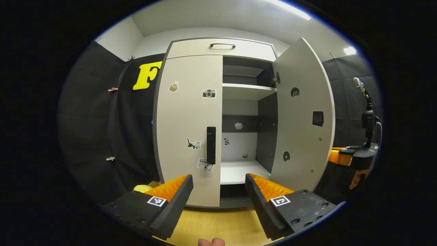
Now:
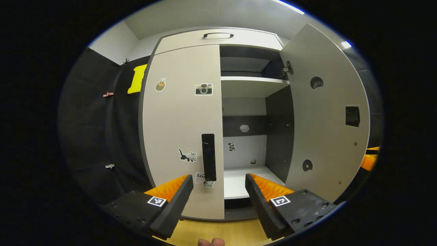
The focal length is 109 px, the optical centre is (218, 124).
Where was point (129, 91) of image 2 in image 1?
[134, 88]
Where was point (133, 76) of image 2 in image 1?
[139, 73]
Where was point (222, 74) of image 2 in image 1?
[223, 81]
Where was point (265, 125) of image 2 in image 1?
[256, 124]
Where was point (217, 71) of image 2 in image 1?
[220, 78]
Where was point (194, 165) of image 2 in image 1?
[197, 152]
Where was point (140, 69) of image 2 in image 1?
[145, 67]
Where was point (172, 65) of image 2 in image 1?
[183, 71]
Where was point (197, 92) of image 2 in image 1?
[204, 95]
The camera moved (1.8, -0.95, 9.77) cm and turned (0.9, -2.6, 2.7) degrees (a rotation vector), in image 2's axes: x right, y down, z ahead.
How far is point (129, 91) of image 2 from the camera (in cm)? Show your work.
In image 1: (134, 88)
Lens distortion: too large to triangulate
Depth ≈ 65.3 cm
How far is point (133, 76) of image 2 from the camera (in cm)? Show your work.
In image 1: (139, 73)
Lens distortion: too large to triangulate
Depth ≈ 65.3 cm
